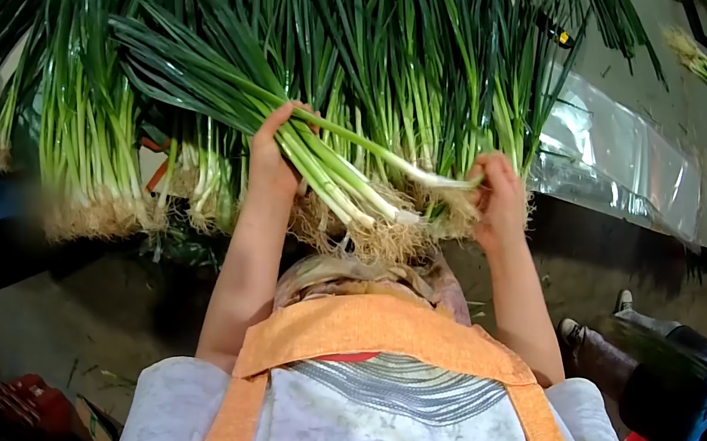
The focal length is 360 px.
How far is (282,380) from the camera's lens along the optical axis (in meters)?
0.224

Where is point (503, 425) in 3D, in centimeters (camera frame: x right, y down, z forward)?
(10.6, 14.1, 20.6)

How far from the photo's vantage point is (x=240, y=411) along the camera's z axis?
208mm

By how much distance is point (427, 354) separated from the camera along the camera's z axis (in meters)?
0.247

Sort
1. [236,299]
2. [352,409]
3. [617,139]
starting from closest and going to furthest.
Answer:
[352,409], [236,299], [617,139]

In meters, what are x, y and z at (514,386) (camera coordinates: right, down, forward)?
(0.123, 0.123, 0.232)

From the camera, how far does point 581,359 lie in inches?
50.12

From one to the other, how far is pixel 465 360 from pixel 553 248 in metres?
1.421

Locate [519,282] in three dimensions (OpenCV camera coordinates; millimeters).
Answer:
(196, 70, 389)

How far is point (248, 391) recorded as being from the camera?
0.737 ft

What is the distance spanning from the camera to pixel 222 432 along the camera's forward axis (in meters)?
0.191

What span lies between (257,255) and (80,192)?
1.293ft

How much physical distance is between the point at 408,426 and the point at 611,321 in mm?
1105

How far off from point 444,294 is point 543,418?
12.15 inches

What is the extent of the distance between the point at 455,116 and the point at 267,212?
381 mm

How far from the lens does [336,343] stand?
245mm

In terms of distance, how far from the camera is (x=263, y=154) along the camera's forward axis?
38.9cm

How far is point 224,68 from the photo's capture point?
0.421 meters

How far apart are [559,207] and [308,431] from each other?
4.965 ft

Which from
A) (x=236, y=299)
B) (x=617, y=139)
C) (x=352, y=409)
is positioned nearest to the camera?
(x=352, y=409)

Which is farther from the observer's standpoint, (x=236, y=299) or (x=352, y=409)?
(x=236, y=299)

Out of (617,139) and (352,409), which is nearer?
(352,409)
